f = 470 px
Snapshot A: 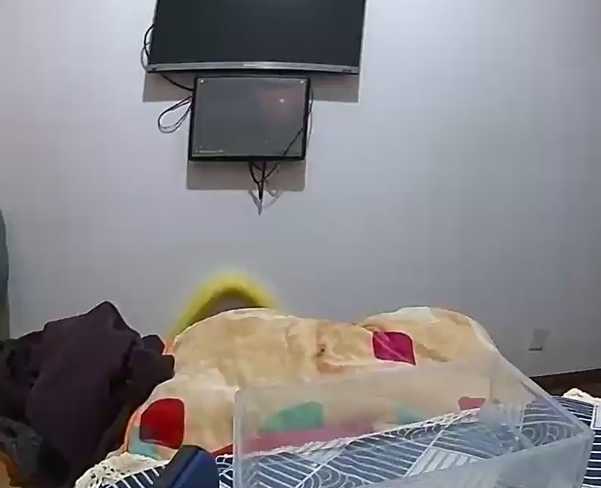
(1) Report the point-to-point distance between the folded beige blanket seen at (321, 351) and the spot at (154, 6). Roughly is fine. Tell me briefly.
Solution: Roughly 139 centimeters in a straight line.
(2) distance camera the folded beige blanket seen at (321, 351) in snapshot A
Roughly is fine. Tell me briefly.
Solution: The depth is 86 centimeters.
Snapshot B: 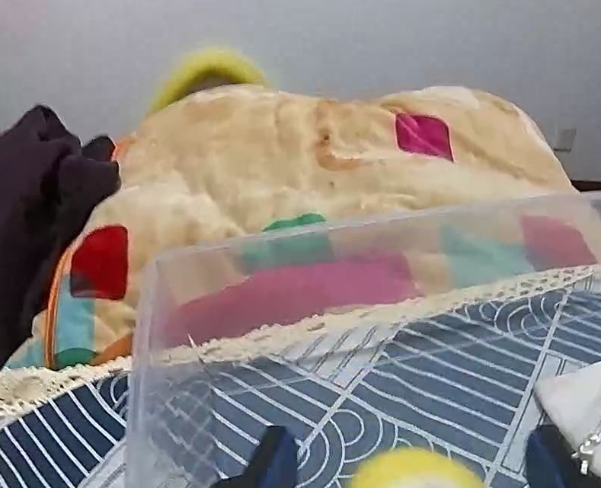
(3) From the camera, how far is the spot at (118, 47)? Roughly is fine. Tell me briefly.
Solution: I'd estimate 124 centimeters.
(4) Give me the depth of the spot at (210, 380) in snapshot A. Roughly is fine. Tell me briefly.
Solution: The depth is 78 centimeters.
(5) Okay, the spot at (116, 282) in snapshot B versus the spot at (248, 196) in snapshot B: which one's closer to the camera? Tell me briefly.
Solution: Closer: the spot at (116, 282) in snapshot B
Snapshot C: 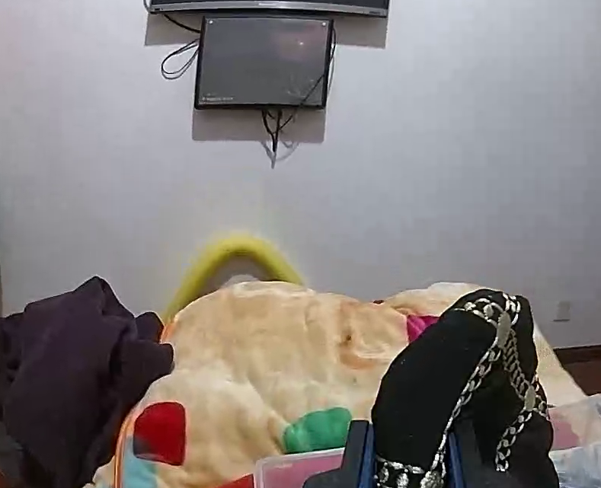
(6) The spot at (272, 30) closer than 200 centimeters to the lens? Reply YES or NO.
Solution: YES.
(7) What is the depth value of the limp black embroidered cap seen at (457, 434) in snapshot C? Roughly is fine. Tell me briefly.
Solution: Around 9 centimeters.
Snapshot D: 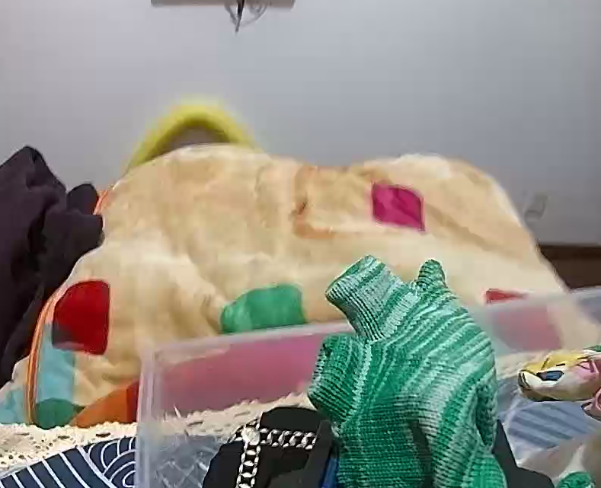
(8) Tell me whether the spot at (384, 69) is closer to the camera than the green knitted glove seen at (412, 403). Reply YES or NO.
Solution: NO.
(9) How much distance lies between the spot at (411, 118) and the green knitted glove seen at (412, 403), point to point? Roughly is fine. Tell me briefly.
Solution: Looks like 148 centimeters.
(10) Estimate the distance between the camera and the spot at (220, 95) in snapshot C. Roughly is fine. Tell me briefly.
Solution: Roughly 134 centimeters from the viewpoint.
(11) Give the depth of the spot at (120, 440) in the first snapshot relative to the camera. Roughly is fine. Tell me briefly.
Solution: It's roughly 68 centimeters from the lens.
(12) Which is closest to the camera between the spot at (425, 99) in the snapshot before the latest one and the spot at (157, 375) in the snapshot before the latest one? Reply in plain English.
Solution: The spot at (157, 375) in the snapshot before the latest one, by the look of it.
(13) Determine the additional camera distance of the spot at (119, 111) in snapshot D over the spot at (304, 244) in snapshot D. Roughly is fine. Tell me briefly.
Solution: by 72 centimeters
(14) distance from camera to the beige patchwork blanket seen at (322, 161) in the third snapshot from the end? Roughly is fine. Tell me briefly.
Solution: Depth: 59 centimeters.
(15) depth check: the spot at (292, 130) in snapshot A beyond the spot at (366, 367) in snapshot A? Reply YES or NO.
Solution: YES.
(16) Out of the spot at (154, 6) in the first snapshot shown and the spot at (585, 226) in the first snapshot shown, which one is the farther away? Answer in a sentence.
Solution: The spot at (585, 226) in the first snapshot shown lies farther out.
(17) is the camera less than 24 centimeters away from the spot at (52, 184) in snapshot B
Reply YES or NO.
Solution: NO.
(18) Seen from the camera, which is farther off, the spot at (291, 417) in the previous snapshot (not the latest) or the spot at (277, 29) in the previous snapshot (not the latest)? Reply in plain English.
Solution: Looks like the spot at (277, 29) in the previous snapshot (not the latest).
